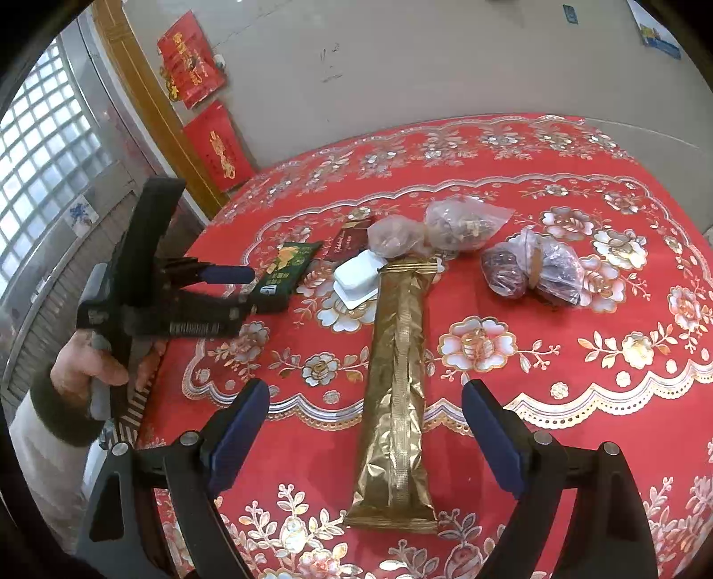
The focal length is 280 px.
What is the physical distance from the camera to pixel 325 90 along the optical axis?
1.541ft

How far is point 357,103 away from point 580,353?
618mm

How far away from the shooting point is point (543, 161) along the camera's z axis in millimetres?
275

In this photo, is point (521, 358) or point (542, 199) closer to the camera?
point (521, 358)

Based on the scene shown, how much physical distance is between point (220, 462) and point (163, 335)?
122 millimetres

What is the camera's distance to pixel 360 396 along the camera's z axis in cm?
17.6

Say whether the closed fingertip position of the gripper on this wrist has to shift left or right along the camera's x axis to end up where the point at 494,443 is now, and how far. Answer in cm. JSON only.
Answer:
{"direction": "right", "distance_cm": 4.4}

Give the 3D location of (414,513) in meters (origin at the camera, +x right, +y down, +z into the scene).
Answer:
(0.026, 0.103, 0.107)

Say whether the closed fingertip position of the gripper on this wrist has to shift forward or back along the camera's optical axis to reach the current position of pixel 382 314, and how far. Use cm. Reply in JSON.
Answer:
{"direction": "forward", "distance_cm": 5.3}

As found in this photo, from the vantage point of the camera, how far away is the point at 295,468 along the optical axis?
6.16 inches

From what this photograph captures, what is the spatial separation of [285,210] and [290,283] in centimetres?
19.5

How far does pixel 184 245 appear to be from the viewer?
67.2cm

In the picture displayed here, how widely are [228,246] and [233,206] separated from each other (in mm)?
195

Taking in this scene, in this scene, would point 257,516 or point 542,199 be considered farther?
point 542,199

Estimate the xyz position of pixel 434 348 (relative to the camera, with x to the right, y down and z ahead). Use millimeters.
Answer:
(48, 29, 180)

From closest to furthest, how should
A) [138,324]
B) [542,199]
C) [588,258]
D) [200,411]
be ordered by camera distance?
[138,324] → [588,258] → [200,411] → [542,199]

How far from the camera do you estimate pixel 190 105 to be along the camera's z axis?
1.595 ft

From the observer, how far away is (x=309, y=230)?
33.1 cm

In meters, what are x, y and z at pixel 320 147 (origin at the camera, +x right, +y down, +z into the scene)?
(-0.106, -0.392, 0.588)

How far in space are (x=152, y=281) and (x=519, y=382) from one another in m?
0.24

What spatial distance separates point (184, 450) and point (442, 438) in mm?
132

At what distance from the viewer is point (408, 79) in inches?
16.69

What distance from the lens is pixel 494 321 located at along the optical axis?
175 millimetres

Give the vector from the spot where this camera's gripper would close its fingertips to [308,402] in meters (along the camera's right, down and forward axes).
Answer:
(-0.041, 0.032, 0.057)

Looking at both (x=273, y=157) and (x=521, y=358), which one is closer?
(x=521, y=358)

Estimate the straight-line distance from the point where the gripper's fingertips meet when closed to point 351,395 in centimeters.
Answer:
5.6

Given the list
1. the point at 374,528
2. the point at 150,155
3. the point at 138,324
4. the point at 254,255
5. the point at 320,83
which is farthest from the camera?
the point at 150,155
